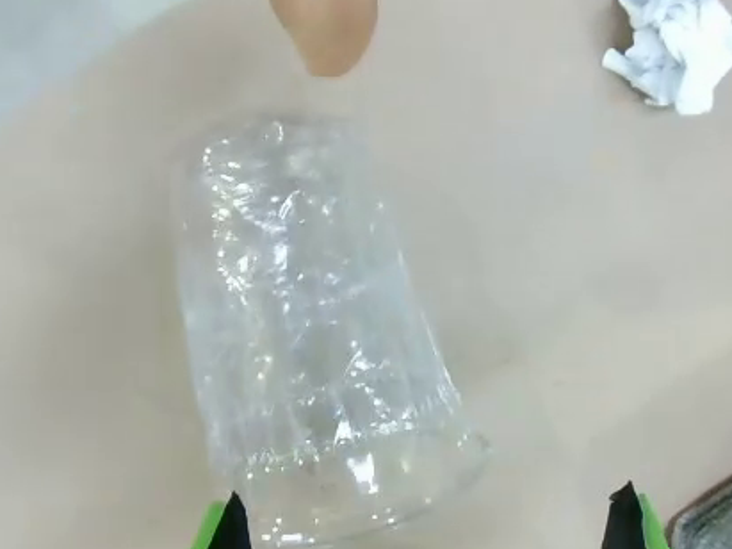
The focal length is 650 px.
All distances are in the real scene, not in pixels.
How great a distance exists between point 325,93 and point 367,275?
0.214 feet

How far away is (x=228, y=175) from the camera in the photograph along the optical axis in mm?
218

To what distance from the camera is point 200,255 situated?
0.222 m

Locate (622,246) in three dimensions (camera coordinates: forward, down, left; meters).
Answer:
(0.236, -0.012, -0.098)

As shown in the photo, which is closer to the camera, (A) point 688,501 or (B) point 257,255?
(B) point 257,255

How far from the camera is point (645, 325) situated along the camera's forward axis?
24.3 cm

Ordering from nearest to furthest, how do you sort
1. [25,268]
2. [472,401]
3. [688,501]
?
[25,268], [472,401], [688,501]

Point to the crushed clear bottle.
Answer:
[312, 352]

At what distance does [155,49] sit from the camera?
20.8 centimetres

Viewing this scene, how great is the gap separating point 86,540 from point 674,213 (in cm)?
27.5

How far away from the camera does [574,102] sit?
224 mm

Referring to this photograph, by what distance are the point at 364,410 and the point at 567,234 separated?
10.0cm

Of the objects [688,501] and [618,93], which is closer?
[618,93]

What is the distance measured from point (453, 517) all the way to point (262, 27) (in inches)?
7.95

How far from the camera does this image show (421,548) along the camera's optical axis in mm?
252

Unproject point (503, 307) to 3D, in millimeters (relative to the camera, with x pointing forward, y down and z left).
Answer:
(236, 12, -51)

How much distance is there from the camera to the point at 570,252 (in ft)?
0.769

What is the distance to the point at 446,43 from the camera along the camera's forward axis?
21.7 cm
